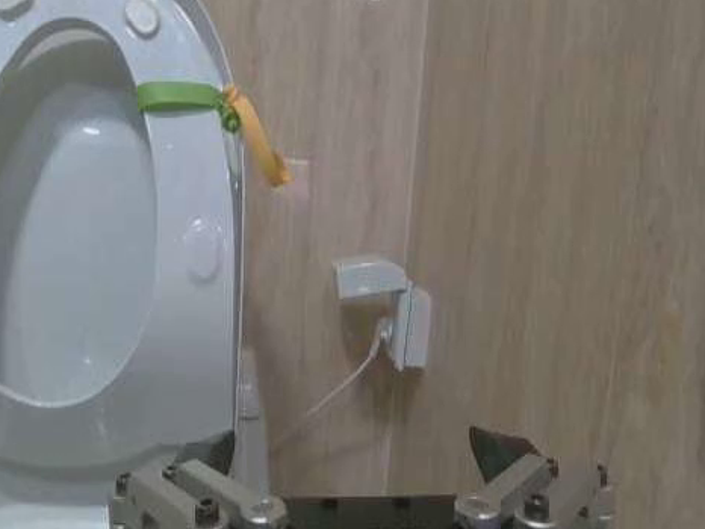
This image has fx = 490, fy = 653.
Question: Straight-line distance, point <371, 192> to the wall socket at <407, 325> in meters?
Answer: 0.178

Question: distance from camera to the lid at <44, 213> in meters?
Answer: 0.525

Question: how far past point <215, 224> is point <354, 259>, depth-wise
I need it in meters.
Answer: 0.333

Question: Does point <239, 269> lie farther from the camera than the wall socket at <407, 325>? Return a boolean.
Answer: False

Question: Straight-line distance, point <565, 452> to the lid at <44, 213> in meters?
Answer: 0.550

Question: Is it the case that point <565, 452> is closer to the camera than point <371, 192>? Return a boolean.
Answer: True

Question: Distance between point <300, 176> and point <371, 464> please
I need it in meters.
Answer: 0.366

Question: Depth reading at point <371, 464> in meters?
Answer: 0.775

